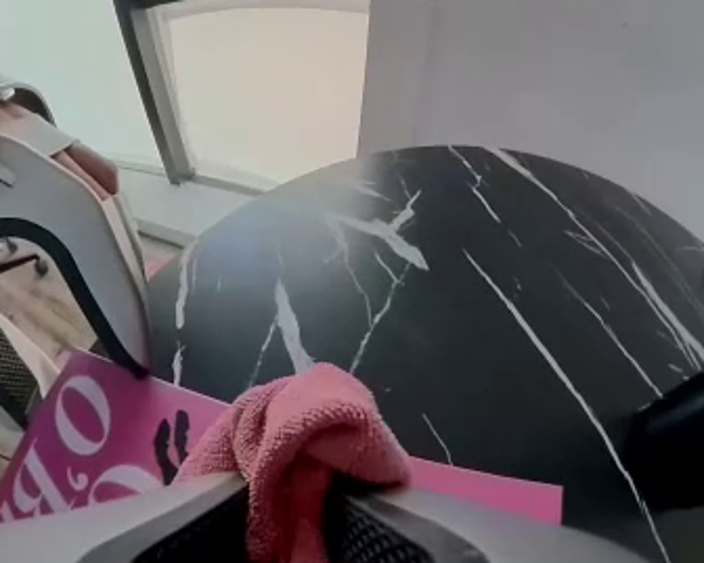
Prompt: Give the pixel coordinates of a pink cloth. Not visible? Then just say 'null'.
Response: (x=296, y=453)

Prompt: If I'm looking through this camera, how far away is the surface at (x=397, y=227), in centimeters? Answer in a sentence.
Response: The surface at (x=397, y=227) is at a depth of 24.8 cm.

Prompt: is the surface at (x=57, y=296) behind the surface at (x=200, y=317) depth-wise
Response: yes

